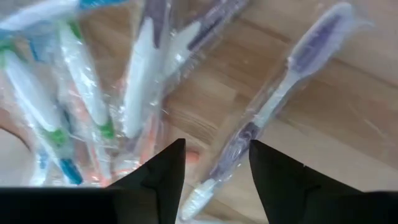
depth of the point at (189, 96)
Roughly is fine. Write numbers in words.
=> five inches
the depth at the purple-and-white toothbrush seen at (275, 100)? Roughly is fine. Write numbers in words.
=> four inches
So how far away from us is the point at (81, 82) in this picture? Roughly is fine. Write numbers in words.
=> five inches
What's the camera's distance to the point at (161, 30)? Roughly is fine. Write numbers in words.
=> four inches
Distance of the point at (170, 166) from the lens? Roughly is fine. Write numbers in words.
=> three inches
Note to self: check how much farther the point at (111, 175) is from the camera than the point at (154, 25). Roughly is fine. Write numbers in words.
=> three inches
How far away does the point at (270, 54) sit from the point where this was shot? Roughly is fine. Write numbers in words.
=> four inches
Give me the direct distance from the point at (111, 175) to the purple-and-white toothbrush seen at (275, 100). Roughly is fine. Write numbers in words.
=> five inches
